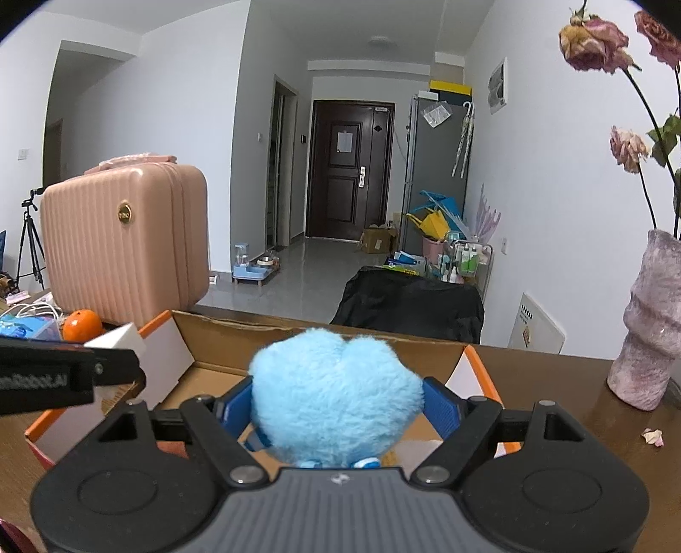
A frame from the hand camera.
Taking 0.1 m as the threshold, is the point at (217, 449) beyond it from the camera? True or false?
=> False.
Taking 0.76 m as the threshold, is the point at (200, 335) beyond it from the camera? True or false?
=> False.
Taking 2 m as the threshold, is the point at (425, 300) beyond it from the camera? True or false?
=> False.
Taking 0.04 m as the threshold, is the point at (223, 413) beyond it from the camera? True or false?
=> True.
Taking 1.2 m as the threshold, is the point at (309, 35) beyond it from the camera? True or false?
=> True.
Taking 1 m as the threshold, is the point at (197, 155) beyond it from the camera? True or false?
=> True.
